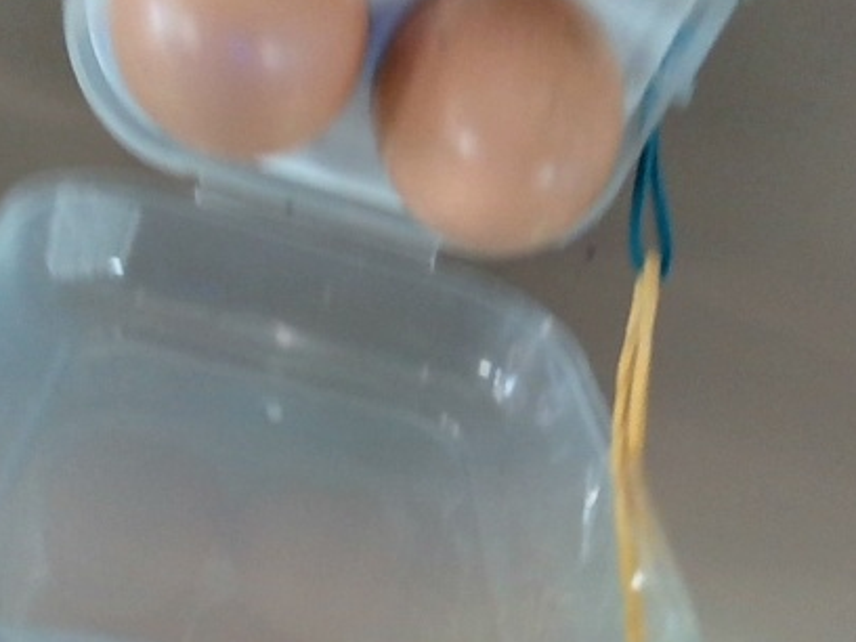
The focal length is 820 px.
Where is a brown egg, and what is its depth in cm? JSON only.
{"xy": [238, 1], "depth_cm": 12.1}
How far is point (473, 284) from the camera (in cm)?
20.8
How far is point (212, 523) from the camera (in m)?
0.27
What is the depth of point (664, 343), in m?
0.22
